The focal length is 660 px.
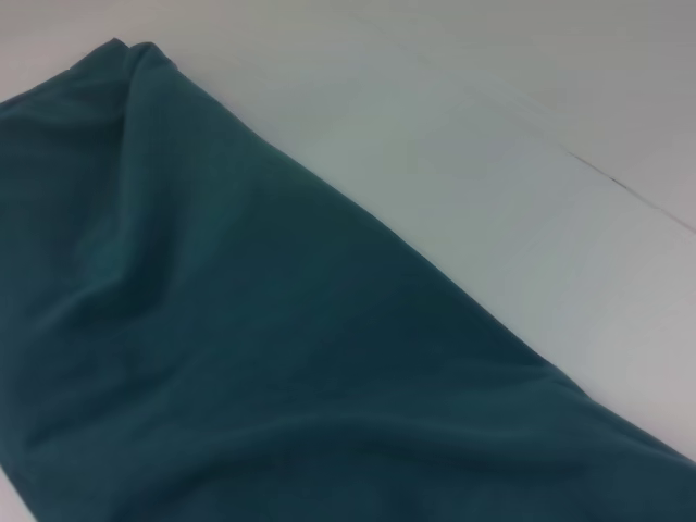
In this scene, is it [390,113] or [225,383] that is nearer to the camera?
[225,383]

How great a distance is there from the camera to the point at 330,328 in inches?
13.50

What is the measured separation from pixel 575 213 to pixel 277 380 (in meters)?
0.201

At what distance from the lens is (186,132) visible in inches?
16.79

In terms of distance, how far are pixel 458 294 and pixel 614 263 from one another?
90 mm

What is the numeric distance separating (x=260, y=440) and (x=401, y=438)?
0.064m

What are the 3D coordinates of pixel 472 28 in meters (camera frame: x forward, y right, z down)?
(0.519, 0.092, -0.183)

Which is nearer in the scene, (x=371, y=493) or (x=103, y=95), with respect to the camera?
(x=371, y=493)

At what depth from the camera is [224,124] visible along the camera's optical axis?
17.15 inches

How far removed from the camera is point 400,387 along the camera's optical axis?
1.054 ft

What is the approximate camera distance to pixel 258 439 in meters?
0.302

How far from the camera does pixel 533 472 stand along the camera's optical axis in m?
0.289

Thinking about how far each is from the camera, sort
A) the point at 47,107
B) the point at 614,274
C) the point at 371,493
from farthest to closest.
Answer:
1. the point at 47,107
2. the point at 614,274
3. the point at 371,493

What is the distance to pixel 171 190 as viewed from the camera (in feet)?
1.323

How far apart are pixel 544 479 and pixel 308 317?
0.139 metres

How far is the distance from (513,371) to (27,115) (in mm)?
347

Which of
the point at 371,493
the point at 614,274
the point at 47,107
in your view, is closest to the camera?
the point at 371,493

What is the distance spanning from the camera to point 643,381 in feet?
1.053

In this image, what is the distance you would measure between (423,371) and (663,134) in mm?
242

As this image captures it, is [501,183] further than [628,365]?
Yes

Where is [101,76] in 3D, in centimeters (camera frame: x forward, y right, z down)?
(45.9, -17.5, -12.8)

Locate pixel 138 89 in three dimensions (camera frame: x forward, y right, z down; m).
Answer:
(0.448, -0.146, -0.117)

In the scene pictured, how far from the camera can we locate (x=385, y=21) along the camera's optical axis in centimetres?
53.3
